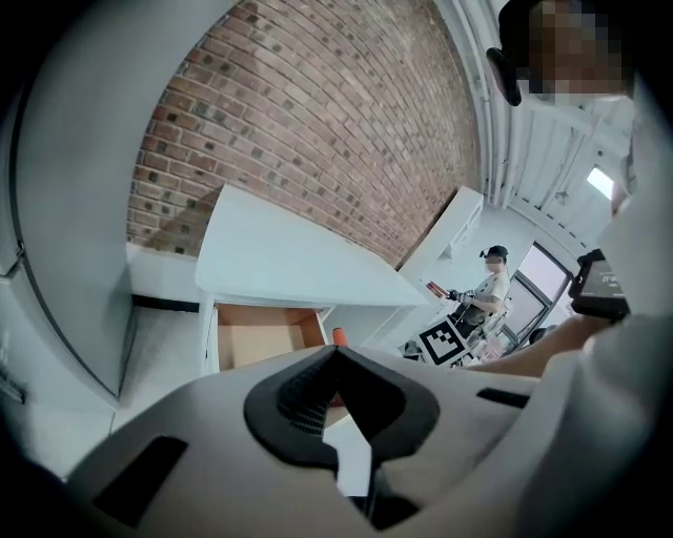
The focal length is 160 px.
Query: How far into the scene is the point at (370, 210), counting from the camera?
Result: ~105 cm
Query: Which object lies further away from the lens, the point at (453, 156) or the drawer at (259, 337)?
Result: the point at (453, 156)
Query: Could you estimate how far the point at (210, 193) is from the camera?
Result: ~52 cm
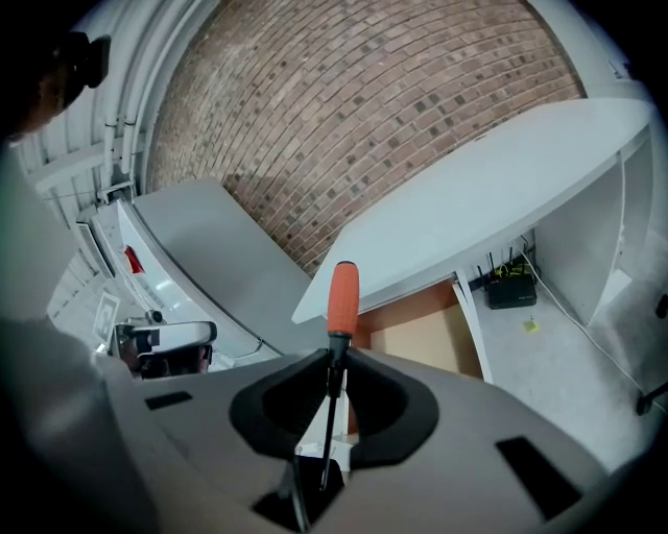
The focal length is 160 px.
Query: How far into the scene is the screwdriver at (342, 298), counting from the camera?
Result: ~12 cm
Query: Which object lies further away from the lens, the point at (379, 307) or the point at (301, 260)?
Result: the point at (301, 260)
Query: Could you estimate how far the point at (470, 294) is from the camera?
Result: ~26 cm
